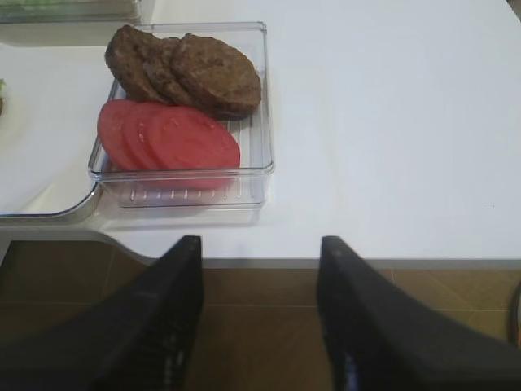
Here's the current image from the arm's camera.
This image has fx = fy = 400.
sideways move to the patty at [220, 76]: Left 3.7 cm.
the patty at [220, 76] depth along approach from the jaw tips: 26.9 cm.
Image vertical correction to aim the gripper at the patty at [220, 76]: Up.
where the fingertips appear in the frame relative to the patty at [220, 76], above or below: Below.
